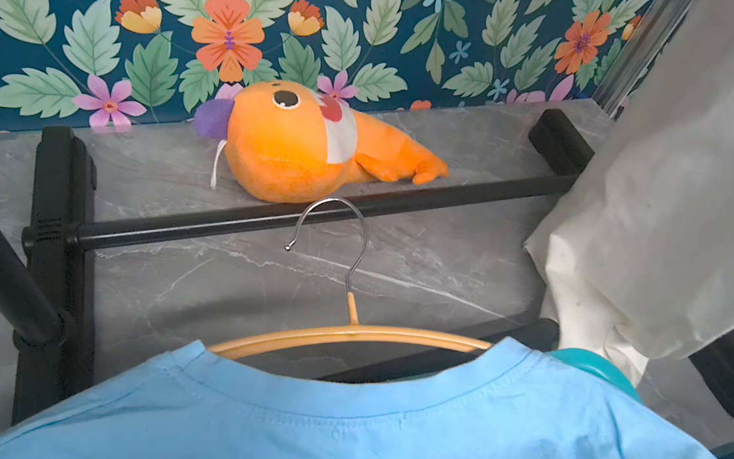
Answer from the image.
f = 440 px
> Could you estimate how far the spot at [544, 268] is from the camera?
17.1 inches
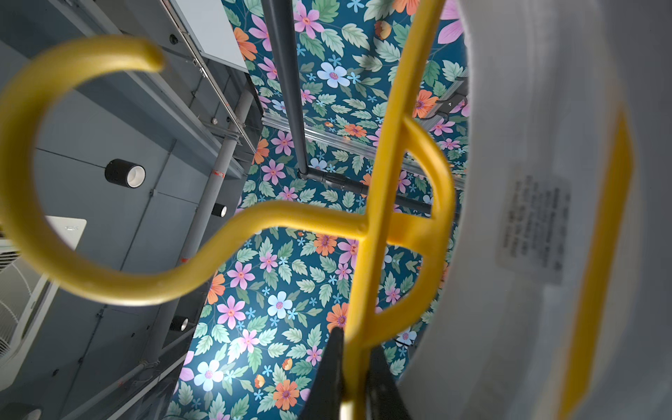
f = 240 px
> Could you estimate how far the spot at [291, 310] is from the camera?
33.1 inches
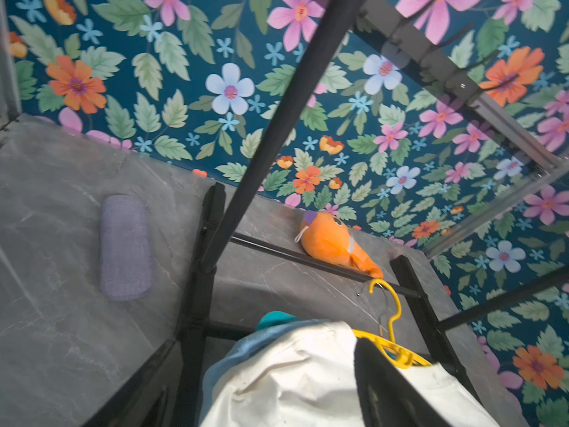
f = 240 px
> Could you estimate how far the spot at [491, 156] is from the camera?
26.2 inches
